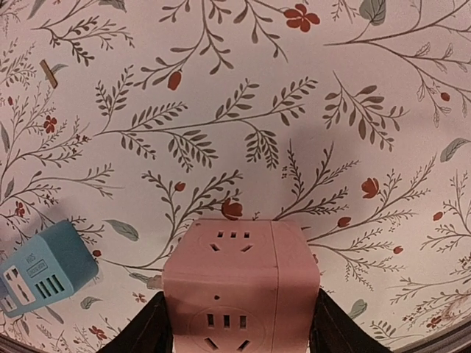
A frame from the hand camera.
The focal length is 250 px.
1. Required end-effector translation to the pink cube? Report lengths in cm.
0.0 to the right / 2.0 up / 0.3 back
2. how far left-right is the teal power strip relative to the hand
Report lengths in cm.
12.3 to the left
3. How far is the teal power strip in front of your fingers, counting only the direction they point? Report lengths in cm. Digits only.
3.0
